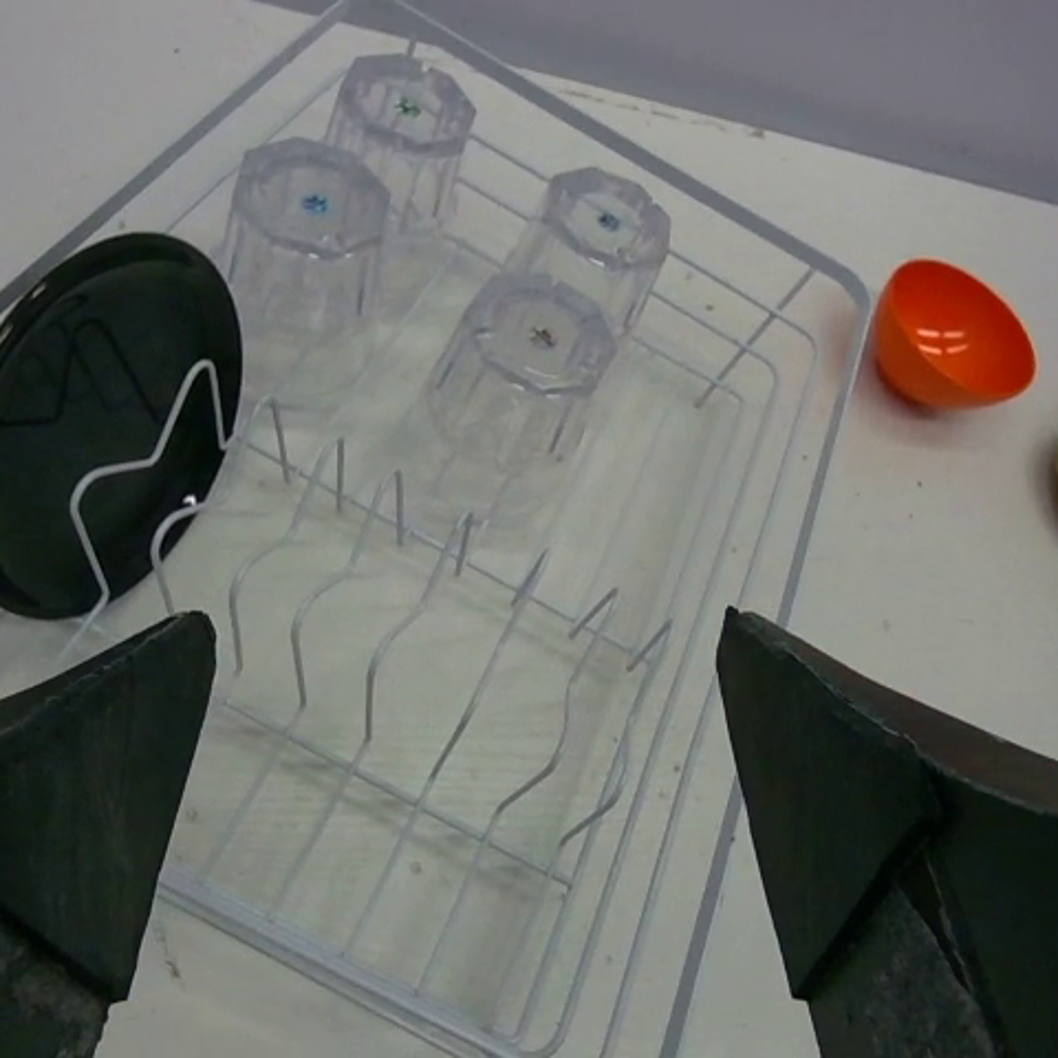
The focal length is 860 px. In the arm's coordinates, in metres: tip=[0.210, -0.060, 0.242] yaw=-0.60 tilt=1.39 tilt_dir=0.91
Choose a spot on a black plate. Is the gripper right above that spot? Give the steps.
Black plate: at (78, 375)
Spot straight below the gripper: (306, 889)
Error right in the image ≈ -0.107 m
Error up in the image ≈ 0.146 m
Image right, in the arm's axes = (cos(yaw), sin(yaw)) = (cos(-0.60), sin(-0.60)) = (0.825, -0.565)
Image up, in the arm's axes = (-sin(yaw), cos(yaw)) = (0.565, 0.825)
Move = error right × image right + error up × image up = -0.107 × (0.825, -0.565) + 0.146 × (0.565, 0.825) = (-0.006, 0.181) m
New position = tip + move = (0.210, -0.060) + (-0.006, 0.181) = (0.204, 0.121) m
Length of the move = √((-0.006)² + 0.181²) = 0.181 m
Lined up (within 0.02 m)? 0.181 ≥ 0.02, so no
